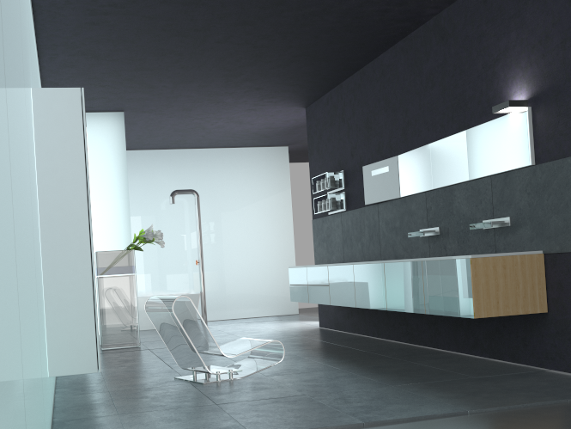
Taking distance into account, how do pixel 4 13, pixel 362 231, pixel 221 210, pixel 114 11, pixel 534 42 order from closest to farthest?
pixel 4 13 < pixel 534 42 < pixel 114 11 < pixel 362 231 < pixel 221 210

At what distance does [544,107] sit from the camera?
6.94 metres

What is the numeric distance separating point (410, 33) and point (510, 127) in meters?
2.50

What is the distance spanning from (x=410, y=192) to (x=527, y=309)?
9.45 ft

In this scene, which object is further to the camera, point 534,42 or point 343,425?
point 534,42

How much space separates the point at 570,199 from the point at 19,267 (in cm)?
510

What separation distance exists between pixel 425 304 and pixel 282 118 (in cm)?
708

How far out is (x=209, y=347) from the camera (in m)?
7.52

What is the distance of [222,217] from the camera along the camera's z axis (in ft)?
54.7

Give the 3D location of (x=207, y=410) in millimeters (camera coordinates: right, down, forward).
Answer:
(-610, 1532, 5858)

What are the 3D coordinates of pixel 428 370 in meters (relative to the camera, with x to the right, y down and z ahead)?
(1.38, 1.50, 7.32)

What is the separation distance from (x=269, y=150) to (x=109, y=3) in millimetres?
9637

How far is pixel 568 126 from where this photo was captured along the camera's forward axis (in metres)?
6.63

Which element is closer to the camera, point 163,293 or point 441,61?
point 441,61

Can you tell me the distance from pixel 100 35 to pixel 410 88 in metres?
3.73

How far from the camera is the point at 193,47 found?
928 cm

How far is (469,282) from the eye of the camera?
680 cm

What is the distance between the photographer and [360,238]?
1111 centimetres

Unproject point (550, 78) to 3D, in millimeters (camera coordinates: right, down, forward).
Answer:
(2306, -1174, 6852)

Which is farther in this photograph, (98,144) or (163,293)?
(163,293)

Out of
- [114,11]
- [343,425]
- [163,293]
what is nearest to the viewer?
[343,425]

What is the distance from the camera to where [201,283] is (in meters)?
15.7

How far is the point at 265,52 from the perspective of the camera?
973 cm
